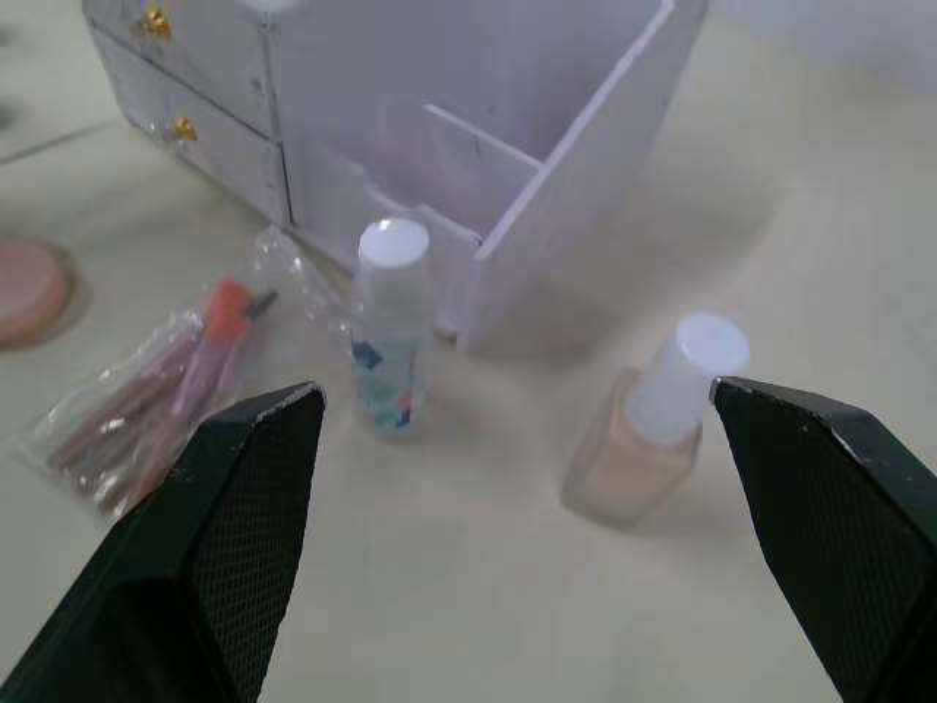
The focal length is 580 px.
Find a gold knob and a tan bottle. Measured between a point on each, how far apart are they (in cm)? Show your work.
Gold knob: pixel (183, 131), depth ≈ 31.2 cm
Tan bottle: pixel (636, 454), depth ≈ 19.7 cm
Offset across the image ≈ 26.5 cm
Depth offset = 31.2 - 19.7 = 11.5 cm
Distance = √(offset across the image² + depth offset²) = √(26.5² + 11.5²) = 28.9 cm
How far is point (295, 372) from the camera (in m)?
0.266
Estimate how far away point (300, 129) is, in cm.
26.5
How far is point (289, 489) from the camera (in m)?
0.080
